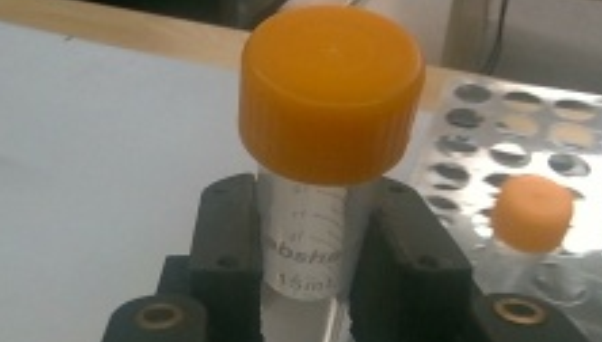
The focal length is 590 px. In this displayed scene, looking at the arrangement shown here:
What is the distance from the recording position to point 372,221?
0.288ft

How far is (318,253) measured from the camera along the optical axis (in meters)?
0.083

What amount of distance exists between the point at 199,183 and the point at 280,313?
0.911ft

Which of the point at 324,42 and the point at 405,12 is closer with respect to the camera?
the point at 324,42

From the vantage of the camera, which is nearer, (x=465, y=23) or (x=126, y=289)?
(x=126, y=289)

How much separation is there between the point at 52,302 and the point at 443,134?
210 millimetres

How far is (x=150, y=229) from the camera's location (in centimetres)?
33.2

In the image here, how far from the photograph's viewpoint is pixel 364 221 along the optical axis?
0.083 meters

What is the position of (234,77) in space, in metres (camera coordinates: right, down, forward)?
(-0.052, -0.071, 0.463)

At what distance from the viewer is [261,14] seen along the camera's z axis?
1909 mm

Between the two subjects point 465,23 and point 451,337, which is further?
point 465,23

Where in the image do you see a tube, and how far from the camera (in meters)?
[318,161], 0.067 meters

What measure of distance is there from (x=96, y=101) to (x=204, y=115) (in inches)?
3.39

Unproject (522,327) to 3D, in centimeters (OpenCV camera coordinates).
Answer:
(2.7, 1.9, 7.1)

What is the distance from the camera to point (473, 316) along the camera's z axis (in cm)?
7.4

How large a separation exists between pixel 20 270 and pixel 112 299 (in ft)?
0.193

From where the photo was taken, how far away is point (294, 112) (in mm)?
63

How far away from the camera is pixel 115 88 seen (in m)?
0.450
